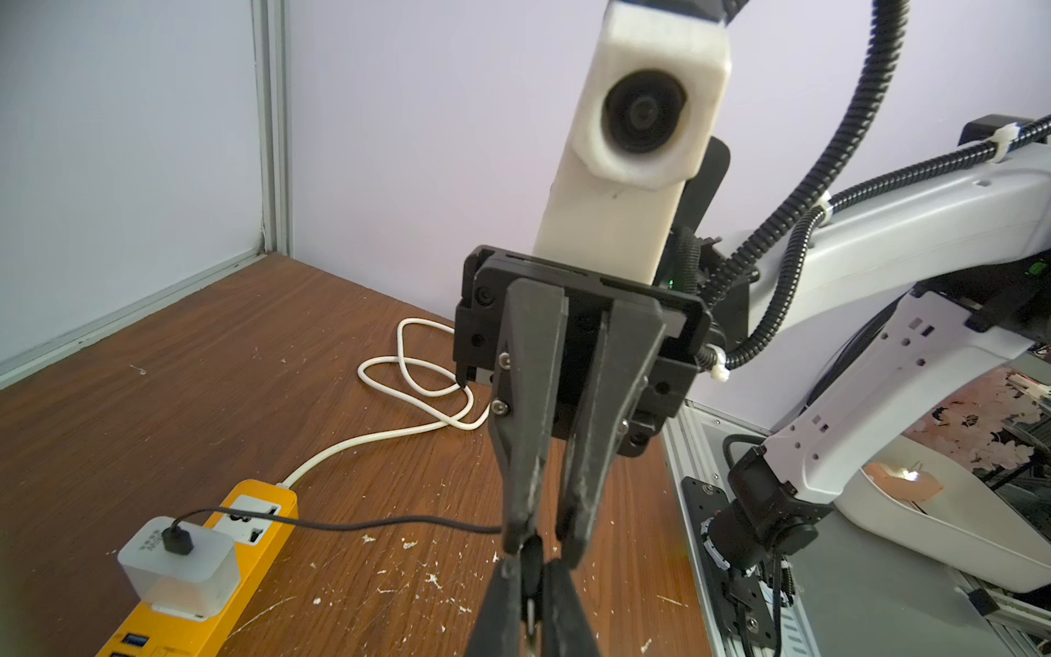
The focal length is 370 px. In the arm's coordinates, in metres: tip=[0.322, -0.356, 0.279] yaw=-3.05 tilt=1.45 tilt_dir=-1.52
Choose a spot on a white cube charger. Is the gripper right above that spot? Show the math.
White cube charger: at (191, 582)
Where the gripper would land: (526, 566)
Error right in the image ≈ -0.150 m
Error up in the image ≈ 0.058 m (measured parallel to the ground, though from here the point appears below the landing spot)
Image right, in the arm's axes = (cos(yaw), sin(yaw)) = (cos(-3.05), sin(-3.05)) = (-0.996, -0.091)
Image up, in the arm's axes = (-sin(yaw), cos(yaw)) = (0.091, -0.996)
Move = error right * image right + error up * image up = -0.150 * (-0.996, -0.091) + 0.058 * (0.091, -0.996) = (0.155, -0.044) m
Target = tip + move = (0.322, -0.356) + (0.155, -0.044) = (0.477, -0.400) m
Length of the move = sqrt(0.155^2 + (-0.044)^2) = 0.161 m
Lined up (within 0.02 m)? 0.161 >= 0.02, so no
